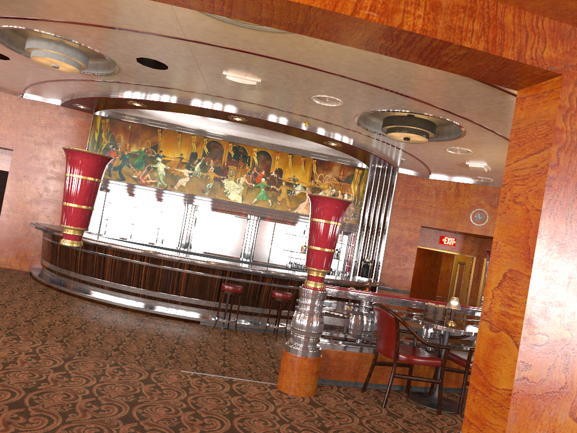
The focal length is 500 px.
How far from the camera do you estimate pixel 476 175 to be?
10352 millimetres

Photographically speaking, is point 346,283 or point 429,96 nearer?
point 429,96

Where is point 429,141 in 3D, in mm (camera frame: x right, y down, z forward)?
(2310, -1341, 8209)

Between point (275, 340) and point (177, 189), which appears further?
point (177, 189)

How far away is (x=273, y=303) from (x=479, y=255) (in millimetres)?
6071

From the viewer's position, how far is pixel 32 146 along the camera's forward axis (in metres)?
10.5

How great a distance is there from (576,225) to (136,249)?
714 centimetres

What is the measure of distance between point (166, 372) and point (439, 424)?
7.23 ft

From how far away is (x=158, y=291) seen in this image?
829 centimetres

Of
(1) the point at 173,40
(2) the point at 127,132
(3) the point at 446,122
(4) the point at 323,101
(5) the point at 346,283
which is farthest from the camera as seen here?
(2) the point at 127,132

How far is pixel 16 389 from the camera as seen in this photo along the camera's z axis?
313cm

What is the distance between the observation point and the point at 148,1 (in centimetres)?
473

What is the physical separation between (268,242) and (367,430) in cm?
817

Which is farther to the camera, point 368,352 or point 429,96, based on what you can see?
point 429,96

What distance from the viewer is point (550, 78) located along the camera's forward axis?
6.65 ft

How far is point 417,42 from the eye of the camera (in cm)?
191

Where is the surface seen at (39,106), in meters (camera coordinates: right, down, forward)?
(-5.23, -2.46, 10.50)

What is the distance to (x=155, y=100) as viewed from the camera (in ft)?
28.1

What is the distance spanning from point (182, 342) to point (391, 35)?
5671 millimetres

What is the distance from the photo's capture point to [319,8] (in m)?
1.78

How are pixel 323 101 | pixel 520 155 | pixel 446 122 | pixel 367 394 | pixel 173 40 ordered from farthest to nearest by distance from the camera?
pixel 446 122 → pixel 323 101 → pixel 173 40 → pixel 367 394 → pixel 520 155

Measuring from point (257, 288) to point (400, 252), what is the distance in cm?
428

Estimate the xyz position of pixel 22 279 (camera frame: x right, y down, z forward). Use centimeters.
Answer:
(-498, 106, 934)
